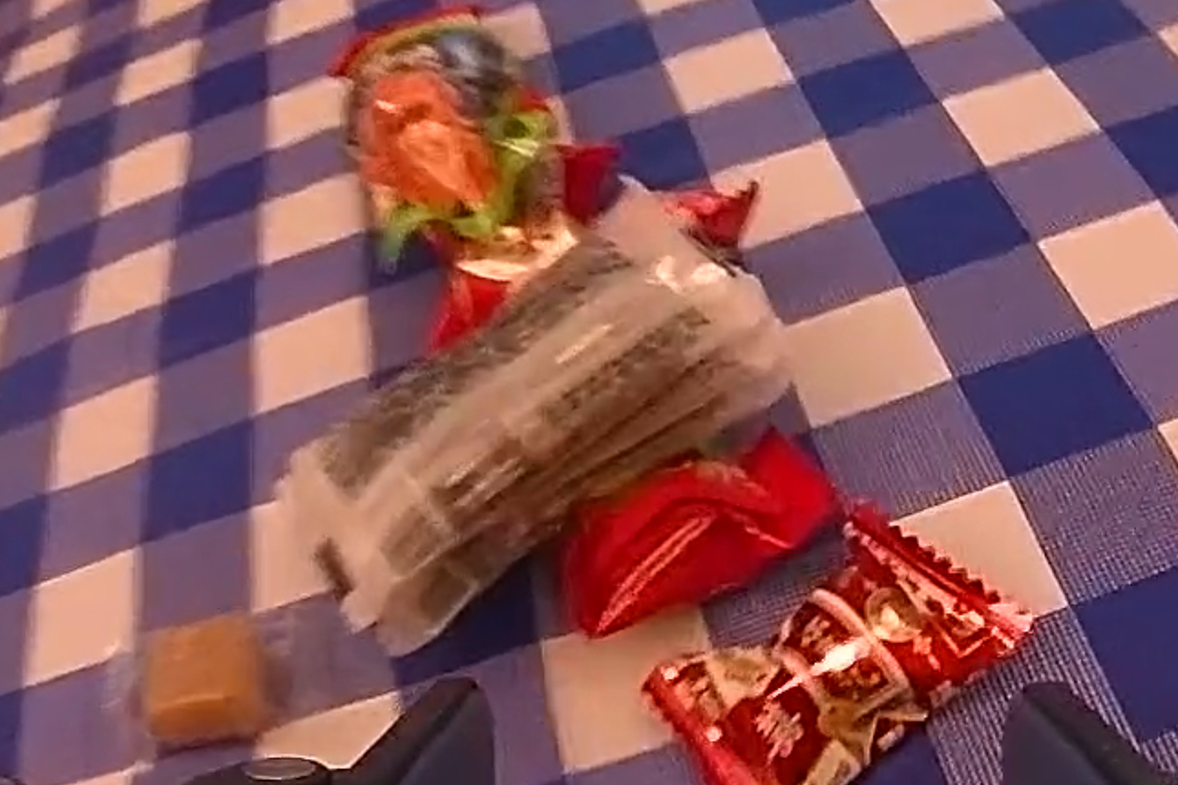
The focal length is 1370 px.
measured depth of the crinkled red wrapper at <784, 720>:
19.9 centimetres
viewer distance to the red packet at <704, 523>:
22.5 centimetres
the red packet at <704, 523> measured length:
4.8 centimetres
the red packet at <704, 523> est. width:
2.3 centimetres
